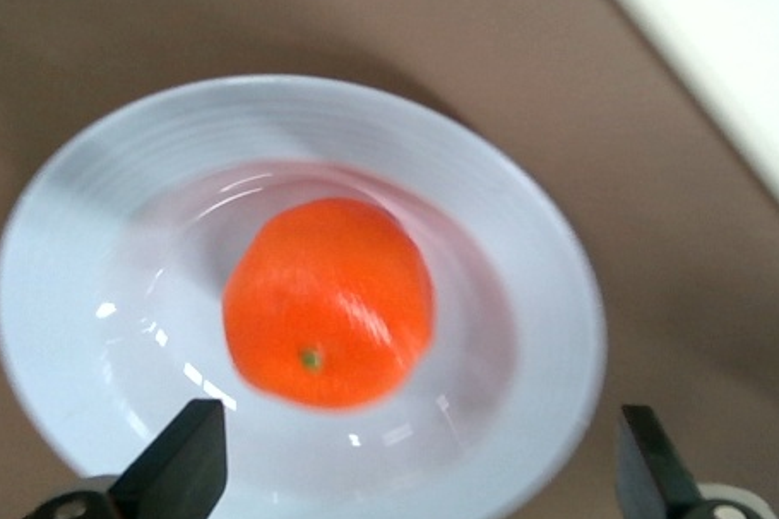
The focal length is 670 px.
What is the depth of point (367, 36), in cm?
22.9
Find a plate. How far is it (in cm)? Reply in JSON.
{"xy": [125, 235], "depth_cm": 23.6}
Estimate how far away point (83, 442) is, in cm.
26.3
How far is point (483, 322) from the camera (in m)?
0.260
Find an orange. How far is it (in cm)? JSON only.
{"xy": [327, 295], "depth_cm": 21.2}
